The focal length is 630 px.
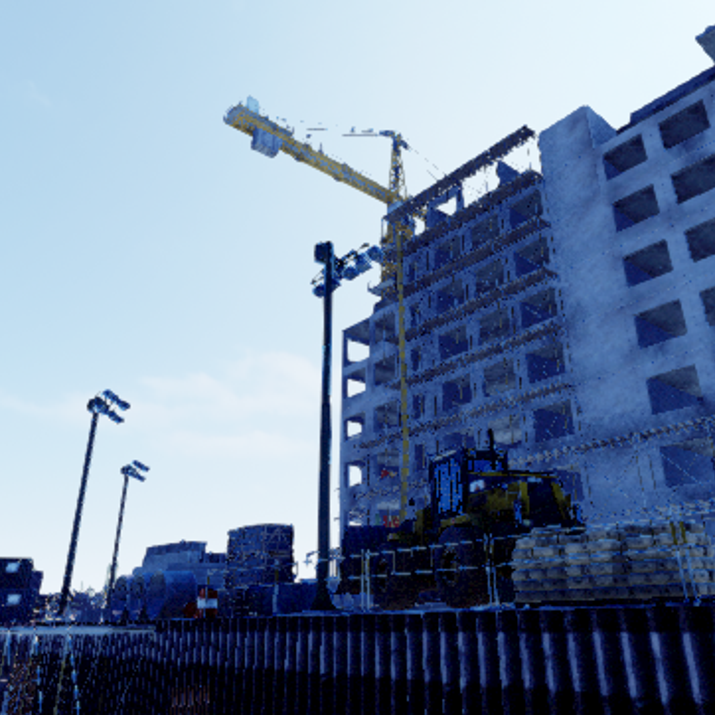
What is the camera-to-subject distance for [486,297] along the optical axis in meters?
44.9

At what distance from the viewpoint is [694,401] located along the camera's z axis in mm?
39919

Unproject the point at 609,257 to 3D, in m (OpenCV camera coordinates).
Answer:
(16.20, -6.41, 38.89)

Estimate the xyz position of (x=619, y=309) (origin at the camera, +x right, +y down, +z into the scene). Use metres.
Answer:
(16.21, -3.02, 37.56)

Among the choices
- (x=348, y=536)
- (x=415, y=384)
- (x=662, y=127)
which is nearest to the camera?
(x=348, y=536)

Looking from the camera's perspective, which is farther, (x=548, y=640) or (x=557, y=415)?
(x=557, y=415)

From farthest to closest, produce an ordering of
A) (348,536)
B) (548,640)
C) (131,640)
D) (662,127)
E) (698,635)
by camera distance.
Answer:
(662,127), (131,640), (348,536), (548,640), (698,635)

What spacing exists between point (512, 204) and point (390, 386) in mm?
16998

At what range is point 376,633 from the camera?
1431 centimetres

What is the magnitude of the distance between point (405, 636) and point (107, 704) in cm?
1589

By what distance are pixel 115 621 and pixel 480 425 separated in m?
26.0

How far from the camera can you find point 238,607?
67.8 ft

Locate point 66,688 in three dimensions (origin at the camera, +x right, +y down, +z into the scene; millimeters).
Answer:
(-11648, 13342, 27451)

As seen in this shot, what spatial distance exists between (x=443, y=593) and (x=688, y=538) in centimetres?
707

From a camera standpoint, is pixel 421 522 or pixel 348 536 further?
pixel 348 536

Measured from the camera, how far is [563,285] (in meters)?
41.2

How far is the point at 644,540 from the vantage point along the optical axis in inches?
435

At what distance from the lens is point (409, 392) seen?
51.0 metres

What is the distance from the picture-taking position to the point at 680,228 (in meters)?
35.5

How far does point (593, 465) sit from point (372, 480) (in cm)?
2026

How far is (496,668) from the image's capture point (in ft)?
38.8

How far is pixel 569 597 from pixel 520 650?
1.51 m

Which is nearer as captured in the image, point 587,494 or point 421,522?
point 421,522
